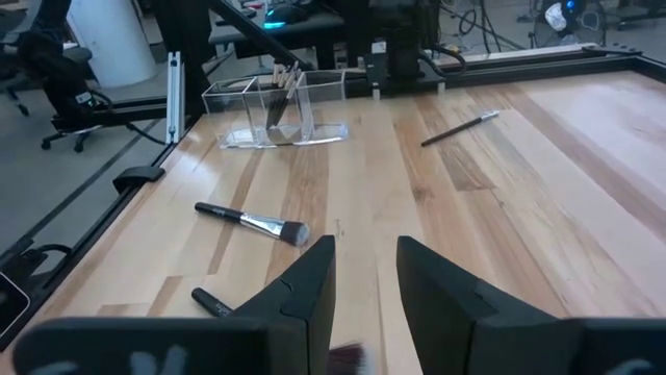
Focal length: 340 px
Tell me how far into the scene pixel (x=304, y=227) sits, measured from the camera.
I'd estimate 30.0 centimetres.

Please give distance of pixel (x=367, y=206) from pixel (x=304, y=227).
6.9 centimetres

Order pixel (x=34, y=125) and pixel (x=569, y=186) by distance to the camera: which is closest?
The nearer one is pixel (x=569, y=186).

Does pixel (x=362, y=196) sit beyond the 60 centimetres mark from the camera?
no

